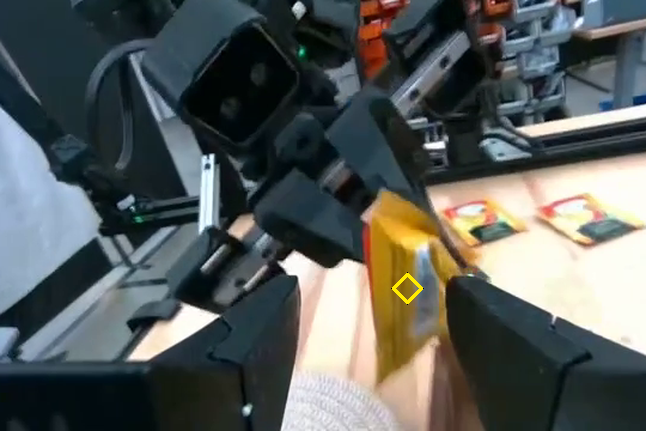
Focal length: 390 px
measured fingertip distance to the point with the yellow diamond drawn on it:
0.4 in
